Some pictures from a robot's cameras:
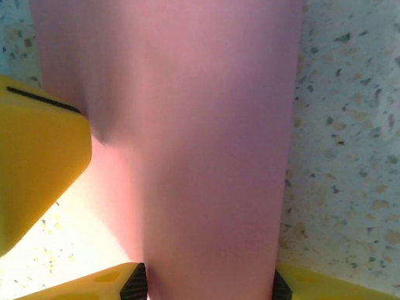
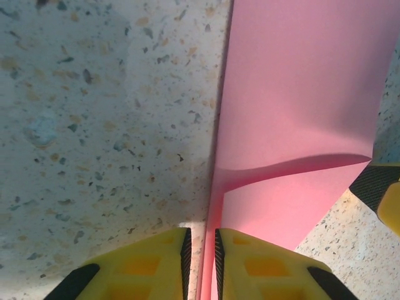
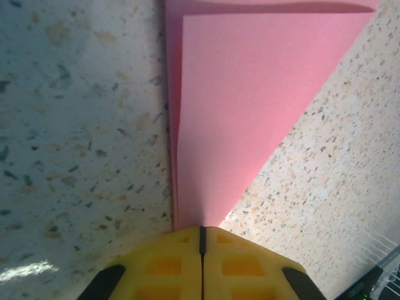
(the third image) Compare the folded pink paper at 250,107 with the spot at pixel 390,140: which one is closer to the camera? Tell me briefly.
The closer one is the folded pink paper at 250,107.

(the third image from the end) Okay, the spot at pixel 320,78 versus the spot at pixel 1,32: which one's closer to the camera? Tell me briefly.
The nearer one is the spot at pixel 320,78.

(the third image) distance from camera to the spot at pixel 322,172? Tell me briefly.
0.140 m.

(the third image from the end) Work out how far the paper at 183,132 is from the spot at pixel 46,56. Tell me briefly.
Approximately 0.057 m.

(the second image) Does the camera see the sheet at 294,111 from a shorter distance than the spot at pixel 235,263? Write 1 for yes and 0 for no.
0

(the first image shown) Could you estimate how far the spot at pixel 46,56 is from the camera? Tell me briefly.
The depth is 0.101 m.

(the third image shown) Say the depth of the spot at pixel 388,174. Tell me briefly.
About 0.222 m from the camera.

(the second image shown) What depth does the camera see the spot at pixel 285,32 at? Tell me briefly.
Depth: 0.089 m.

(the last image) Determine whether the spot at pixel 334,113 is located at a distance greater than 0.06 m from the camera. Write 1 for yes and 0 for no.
1

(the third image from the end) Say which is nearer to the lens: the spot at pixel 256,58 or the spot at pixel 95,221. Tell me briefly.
The spot at pixel 256,58 is nearer the lens.

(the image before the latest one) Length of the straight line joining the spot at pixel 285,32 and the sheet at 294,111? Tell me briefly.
0.032 m

